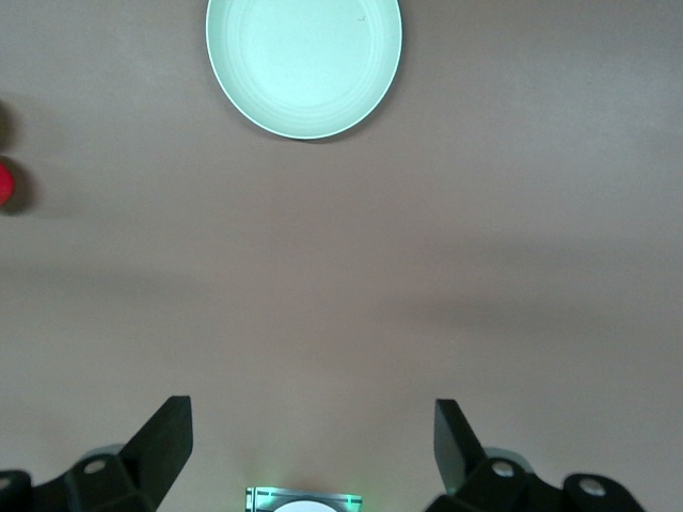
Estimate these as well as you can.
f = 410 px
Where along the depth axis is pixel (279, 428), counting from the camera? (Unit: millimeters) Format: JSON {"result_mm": 642}
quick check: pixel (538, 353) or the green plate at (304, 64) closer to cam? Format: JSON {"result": "green plate at (304, 64)"}
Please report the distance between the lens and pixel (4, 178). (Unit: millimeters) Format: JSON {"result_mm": 517}
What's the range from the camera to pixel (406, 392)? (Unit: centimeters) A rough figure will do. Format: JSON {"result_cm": 62}
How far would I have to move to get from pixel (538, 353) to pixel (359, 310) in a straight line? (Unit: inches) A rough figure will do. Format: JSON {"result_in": 11}
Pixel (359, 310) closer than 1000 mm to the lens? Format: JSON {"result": true}
